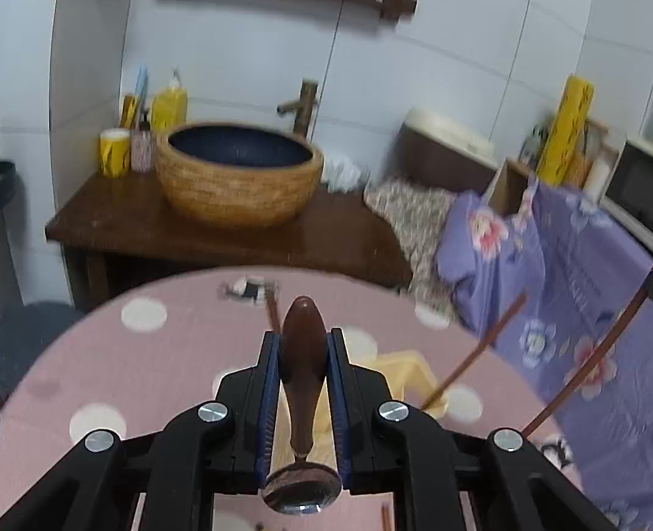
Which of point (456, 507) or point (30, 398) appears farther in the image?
point (30, 398)

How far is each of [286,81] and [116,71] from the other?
0.490 metres

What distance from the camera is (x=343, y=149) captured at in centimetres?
109.9

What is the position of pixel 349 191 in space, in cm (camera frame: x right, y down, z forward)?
(6.8, -21.6, 107.5)

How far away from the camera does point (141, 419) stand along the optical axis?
1.214 ft

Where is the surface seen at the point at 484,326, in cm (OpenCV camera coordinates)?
(36.4, 14.4, 80.0)

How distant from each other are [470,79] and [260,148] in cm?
69.5

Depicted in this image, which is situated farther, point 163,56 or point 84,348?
point 163,56

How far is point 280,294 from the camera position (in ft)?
2.059

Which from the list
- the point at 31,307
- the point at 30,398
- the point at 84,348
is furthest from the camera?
the point at 31,307

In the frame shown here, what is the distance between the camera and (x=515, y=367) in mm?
870

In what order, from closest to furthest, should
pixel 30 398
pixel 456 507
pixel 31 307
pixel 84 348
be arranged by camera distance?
pixel 456 507, pixel 30 398, pixel 84 348, pixel 31 307

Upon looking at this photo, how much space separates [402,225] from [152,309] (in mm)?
650

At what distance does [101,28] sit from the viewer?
2.082 feet

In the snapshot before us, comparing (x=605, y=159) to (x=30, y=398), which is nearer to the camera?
(x=30, y=398)

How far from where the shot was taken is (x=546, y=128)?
3.575 ft

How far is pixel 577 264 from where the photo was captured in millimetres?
845

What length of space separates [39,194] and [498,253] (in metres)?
1.032

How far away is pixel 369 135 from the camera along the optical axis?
42.72 inches

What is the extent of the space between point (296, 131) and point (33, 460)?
0.936m

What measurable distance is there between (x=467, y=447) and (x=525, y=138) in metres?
1.371

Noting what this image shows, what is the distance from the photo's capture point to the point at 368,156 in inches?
44.20

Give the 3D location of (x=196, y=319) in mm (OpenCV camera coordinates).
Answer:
(-193, 82, 529)
